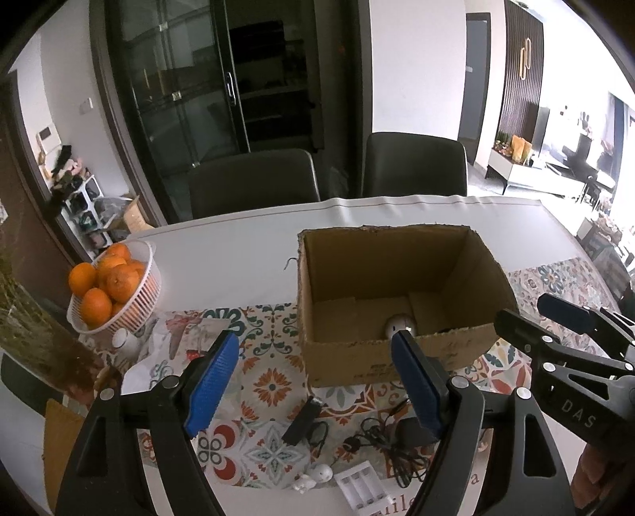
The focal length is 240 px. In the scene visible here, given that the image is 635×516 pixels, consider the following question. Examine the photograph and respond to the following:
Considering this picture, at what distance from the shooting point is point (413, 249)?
12.30 inches

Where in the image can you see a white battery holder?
(363, 490)

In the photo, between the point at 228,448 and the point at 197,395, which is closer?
the point at 197,395

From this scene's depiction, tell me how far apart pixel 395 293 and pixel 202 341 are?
1.006 ft

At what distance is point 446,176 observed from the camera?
708 millimetres

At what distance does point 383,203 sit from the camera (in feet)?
1.909

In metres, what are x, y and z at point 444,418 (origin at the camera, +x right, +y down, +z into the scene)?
(0.042, 0.048, 0.060)

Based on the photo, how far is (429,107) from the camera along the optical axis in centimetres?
107.1

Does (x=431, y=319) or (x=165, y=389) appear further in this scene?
(x=431, y=319)

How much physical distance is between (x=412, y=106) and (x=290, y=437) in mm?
1520

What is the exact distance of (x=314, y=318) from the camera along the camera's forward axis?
368 millimetres

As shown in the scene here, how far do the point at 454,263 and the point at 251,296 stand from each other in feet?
1.114

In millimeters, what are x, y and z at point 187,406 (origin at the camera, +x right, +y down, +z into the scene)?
(-44, 47, 66)

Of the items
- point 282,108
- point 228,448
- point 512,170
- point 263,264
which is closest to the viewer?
point 228,448

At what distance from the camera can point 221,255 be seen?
1.632 ft

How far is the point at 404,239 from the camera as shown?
301 millimetres

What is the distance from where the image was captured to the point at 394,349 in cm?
11.1

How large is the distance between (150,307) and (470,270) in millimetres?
551
